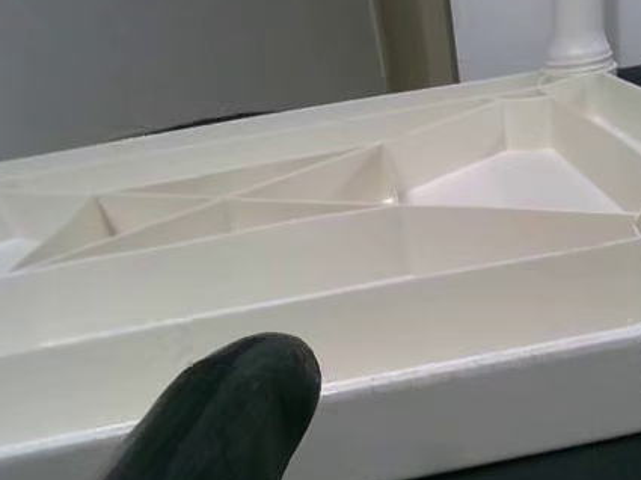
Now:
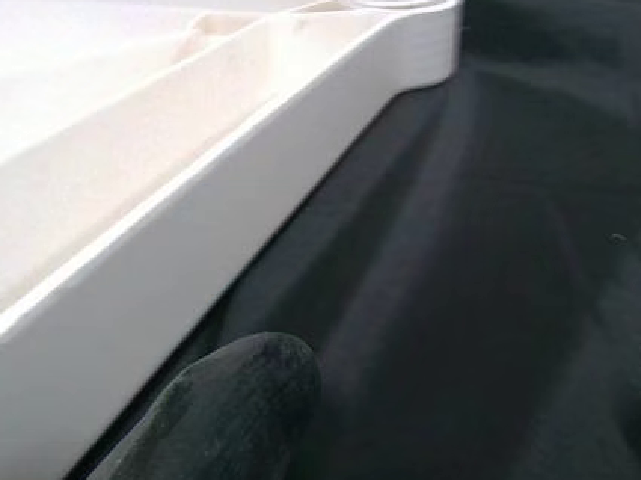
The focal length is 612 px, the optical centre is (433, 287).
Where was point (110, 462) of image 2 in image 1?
on the gripper
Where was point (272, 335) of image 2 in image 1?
on the gripper
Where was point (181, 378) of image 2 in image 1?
on the gripper
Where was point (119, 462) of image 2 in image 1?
on the gripper
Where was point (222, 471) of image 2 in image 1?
on the gripper
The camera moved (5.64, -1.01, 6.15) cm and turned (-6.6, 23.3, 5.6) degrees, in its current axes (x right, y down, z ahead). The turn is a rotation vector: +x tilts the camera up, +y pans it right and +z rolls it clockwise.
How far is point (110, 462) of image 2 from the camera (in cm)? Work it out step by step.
In image 1: it moves with the camera, so can't triangulate
Estimated depth ≈ 6.9 cm
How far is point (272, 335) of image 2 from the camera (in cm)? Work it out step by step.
In image 1: it moves with the camera, so can't triangulate
Estimated depth ≈ 9.7 cm
